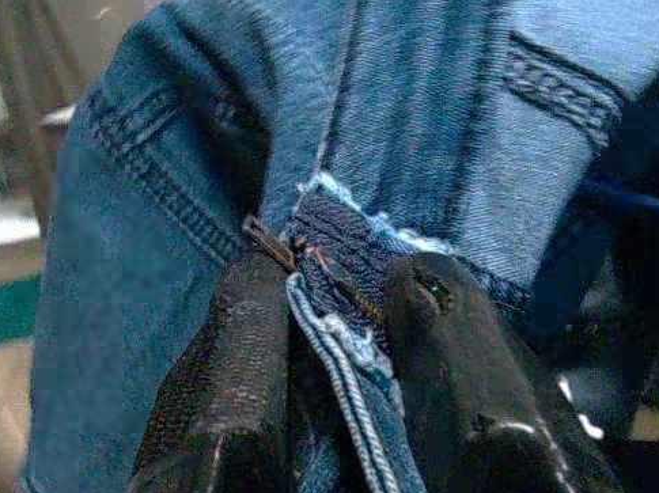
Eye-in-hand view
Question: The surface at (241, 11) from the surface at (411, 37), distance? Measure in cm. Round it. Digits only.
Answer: 4

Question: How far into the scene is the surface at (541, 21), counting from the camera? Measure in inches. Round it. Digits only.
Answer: 5

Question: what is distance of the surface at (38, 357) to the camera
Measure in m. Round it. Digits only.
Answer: 0.14

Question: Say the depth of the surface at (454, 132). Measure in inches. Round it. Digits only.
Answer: 5

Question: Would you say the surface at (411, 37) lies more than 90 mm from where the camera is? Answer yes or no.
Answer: Yes

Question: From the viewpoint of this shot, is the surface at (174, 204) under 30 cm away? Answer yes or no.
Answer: Yes

